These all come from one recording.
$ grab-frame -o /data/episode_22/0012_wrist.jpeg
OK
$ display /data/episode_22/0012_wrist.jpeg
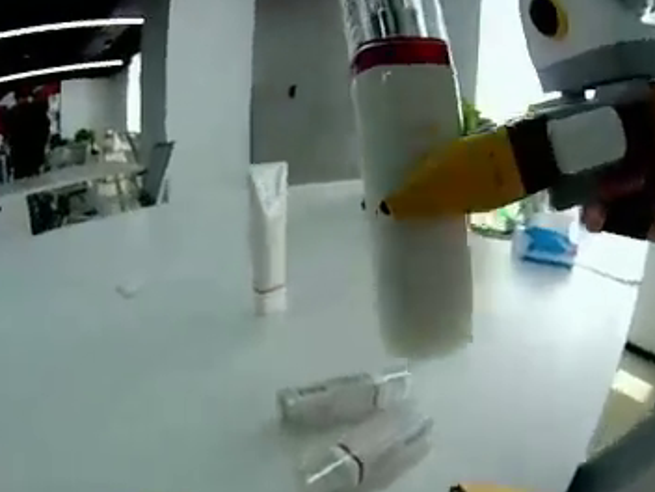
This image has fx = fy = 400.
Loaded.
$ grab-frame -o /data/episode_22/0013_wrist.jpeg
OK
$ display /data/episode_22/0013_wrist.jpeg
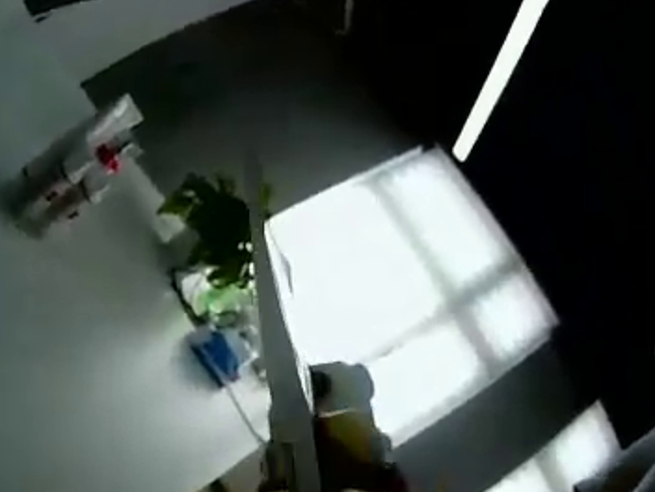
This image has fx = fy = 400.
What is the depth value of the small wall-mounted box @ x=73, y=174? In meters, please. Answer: Approximately 0.37 meters
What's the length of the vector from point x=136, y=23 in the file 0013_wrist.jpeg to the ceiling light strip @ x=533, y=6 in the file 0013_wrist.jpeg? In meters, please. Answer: Approximately 2.53 meters
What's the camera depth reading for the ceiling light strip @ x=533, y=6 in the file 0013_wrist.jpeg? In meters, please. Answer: Approximately 1.38 meters
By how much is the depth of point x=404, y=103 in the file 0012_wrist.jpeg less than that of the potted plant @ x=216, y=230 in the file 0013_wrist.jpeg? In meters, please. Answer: 1.00 meters
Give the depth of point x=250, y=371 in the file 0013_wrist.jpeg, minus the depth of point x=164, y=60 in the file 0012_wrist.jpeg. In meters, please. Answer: -1.06 meters
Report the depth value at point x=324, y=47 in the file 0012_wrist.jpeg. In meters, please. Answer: Approximately 3.08 meters
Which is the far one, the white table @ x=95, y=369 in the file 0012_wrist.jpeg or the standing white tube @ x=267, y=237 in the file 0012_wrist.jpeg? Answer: The standing white tube
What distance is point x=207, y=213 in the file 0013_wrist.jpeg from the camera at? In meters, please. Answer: Approximately 1.14 meters
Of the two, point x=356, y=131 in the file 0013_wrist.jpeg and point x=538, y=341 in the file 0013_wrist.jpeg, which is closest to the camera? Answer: Point x=538, y=341 in the file 0013_wrist.jpeg
